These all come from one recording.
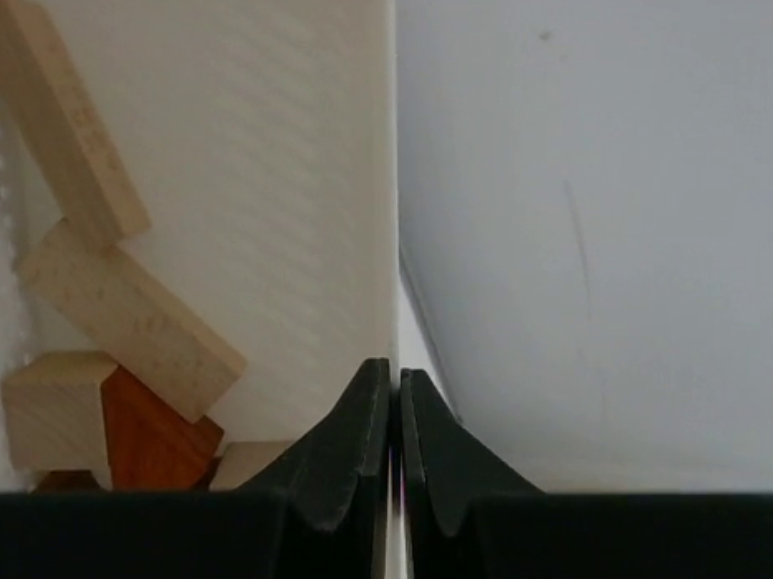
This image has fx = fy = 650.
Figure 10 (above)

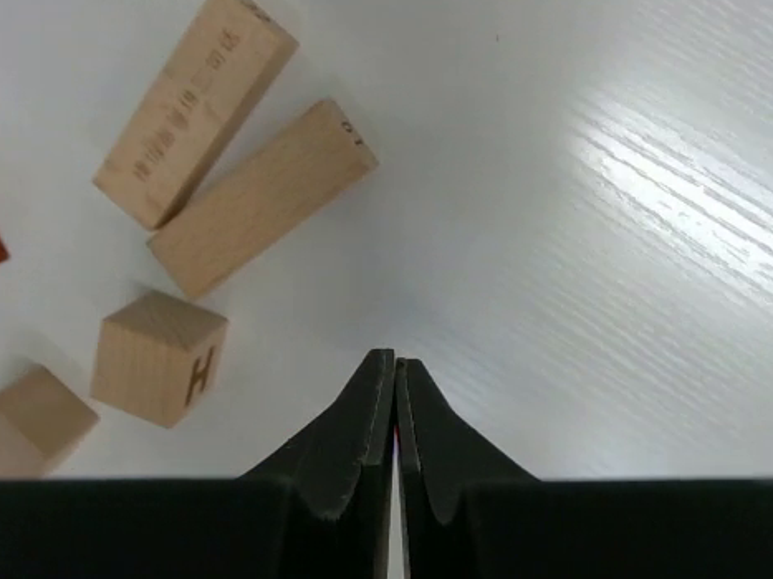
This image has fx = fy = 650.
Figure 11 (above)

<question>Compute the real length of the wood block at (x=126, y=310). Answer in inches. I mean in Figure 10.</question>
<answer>about 3.2 inches</answer>
